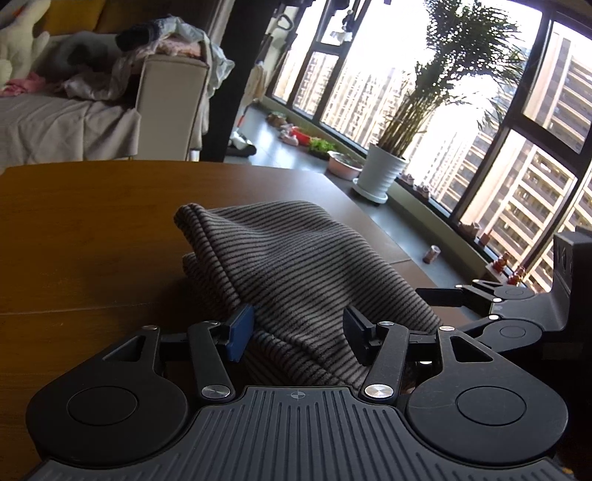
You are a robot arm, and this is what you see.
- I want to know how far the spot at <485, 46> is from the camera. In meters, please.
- 1.239 meters
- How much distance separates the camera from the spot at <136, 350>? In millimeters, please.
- 82 millimeters
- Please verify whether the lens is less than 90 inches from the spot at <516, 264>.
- Yes
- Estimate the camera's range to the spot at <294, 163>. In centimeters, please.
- 226.0 centimeters
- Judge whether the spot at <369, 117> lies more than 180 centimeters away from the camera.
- Yes
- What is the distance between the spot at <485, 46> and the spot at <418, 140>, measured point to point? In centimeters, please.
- 102.5 centimeters
